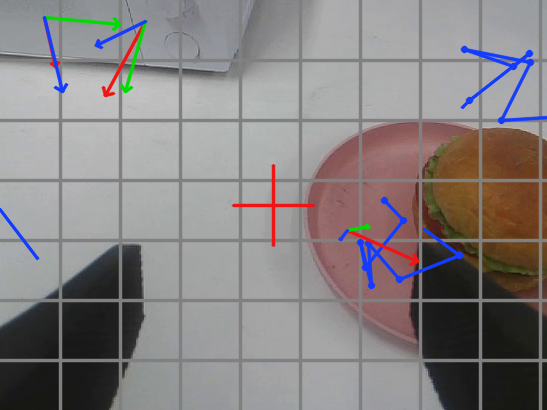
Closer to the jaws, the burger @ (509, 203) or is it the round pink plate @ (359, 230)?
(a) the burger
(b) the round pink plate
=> a
